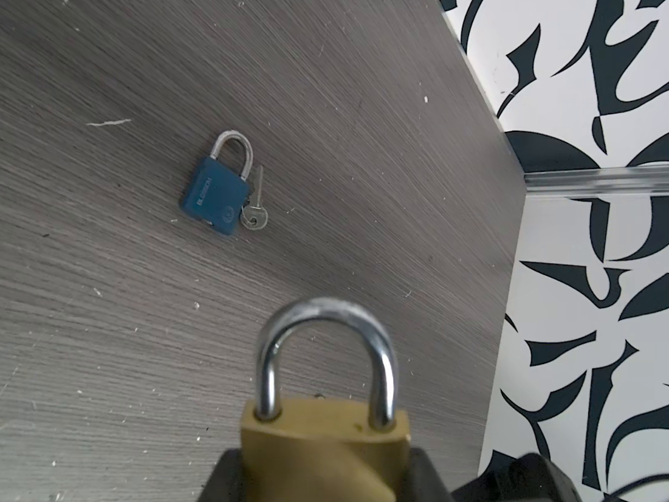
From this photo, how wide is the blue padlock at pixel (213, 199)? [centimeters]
3.7 cm

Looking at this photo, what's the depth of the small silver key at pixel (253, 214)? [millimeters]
291 mm

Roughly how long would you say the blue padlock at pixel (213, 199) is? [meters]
0.063 m

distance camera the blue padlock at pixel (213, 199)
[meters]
0.255 m

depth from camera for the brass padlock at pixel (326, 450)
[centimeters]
8.2 cm

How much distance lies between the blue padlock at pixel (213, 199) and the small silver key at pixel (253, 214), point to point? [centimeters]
4.1 cm

